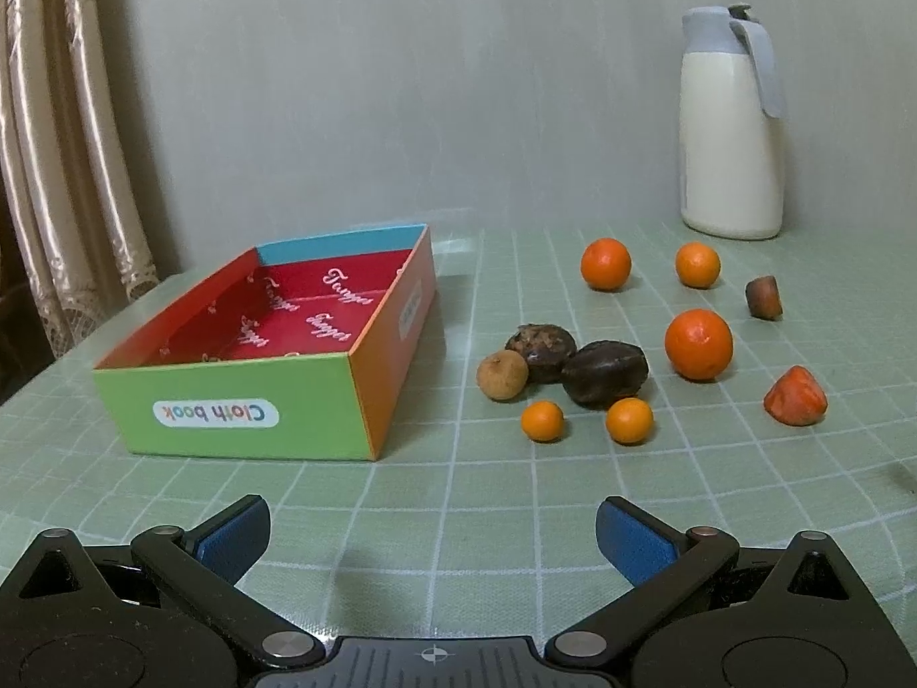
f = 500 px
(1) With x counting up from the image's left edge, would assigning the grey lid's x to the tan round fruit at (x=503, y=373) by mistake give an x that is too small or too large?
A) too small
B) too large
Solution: B
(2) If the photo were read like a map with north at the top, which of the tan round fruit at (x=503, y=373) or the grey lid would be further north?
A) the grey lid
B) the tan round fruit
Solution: A
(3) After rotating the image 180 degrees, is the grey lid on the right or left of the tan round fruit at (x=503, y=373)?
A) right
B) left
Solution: B
